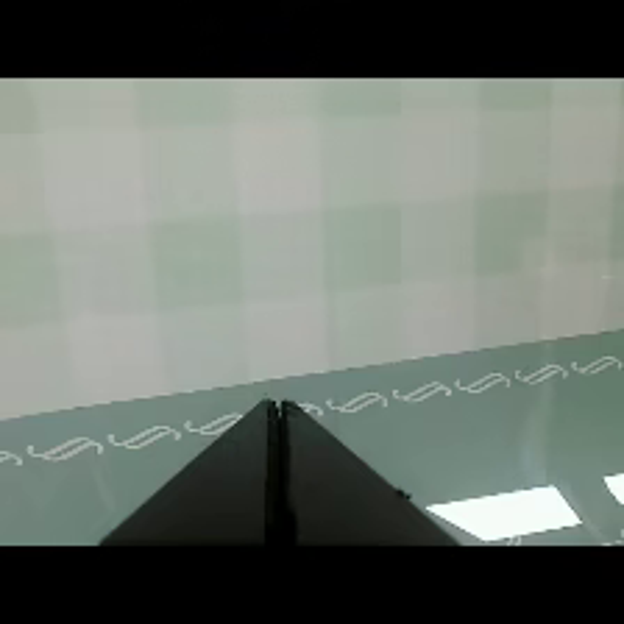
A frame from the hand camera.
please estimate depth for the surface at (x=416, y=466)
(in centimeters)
~34.9 centimeters
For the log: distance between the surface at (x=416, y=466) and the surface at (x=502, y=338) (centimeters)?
~8.0 centimeters
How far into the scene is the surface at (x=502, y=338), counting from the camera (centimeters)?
~34.6 centimeters
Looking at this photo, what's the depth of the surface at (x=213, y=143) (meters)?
~0.288 meters
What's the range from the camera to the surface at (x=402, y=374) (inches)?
~13.2 inches
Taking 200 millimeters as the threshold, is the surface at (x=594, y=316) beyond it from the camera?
yes
